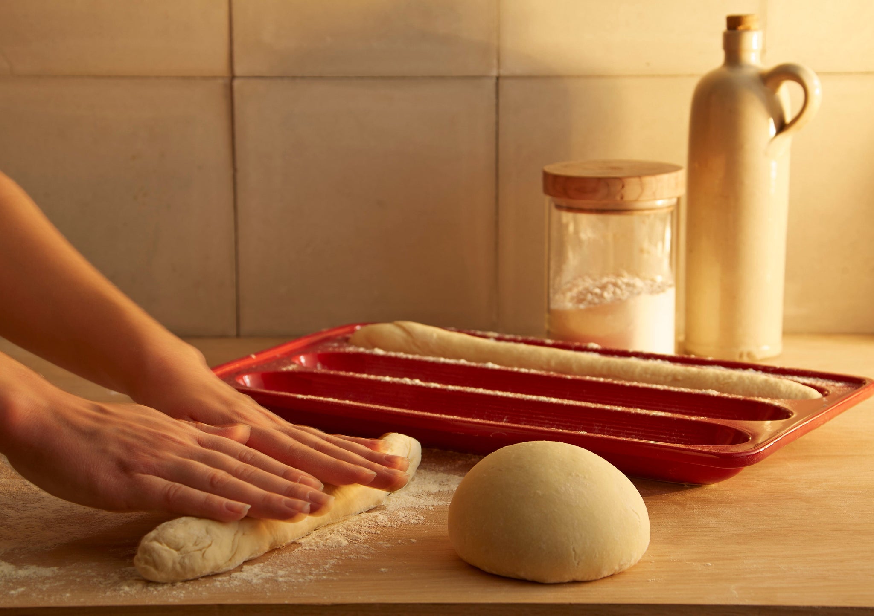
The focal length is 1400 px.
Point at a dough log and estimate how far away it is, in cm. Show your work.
Pixel: (572, 360)
Opposite edges: (352, 335), (821, 394)
Size in pixels = sqrt((821 - 352)**2 + (394 - 335)**2) = 473 px
Actual size ~ 36.2 cm
Distance = focal length * actual size / size in pixels = 1400 * 36.2 / 473 = 107.1 cm
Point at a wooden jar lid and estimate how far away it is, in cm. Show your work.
Pixel: (613, 180)
Opposite edges: (543, 180), (685, 180)
Size in pixels = 685 - 543 = 142 px
Actual size ~ 11.3 cm
Distance = focal length * actual size / size in pixels = 1400 * 11.3 / 142 = 111.4 cm
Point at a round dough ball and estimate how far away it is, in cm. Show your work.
Pixel: (547, 514)
Opposite edges: (449, 507), (648, 523)
Size in pixels = sqrt((648 - 449)**2 + (523 - 507)**2) = 200 px
Actual size ~ 11.4 cm
Distance = focal length * actual size / size in pixels = 1400 * 11.4 / 200 = 79.8 cm
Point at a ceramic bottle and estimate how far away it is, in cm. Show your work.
Pixel: (741, 198)
Opposite edges: (728, 358), (752, 15)
Size in pixels = sqrt((752 - 728)**2 + (358 - 15)**2) = 344 px
Actual size ~ 28.1 cm
Distance = focal length * actual size / size in pixels = 1400 * 28.1 / 344 = 114.4 cm
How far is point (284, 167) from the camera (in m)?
1.27
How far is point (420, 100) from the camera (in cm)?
125.9
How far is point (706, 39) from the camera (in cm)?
123.6
